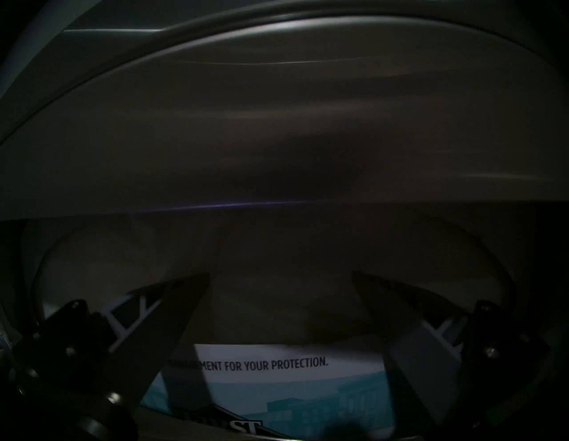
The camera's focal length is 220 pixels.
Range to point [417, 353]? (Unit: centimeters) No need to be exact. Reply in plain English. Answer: It's roughly 6 centimeters from the lens.
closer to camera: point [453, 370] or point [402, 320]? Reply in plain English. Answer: Point [453, 370] is nearer.
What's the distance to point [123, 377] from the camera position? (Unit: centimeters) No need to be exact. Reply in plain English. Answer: Roughly 5 centimeters.
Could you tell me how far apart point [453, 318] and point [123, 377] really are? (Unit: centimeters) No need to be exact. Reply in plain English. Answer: Looks like 10 centimeters.
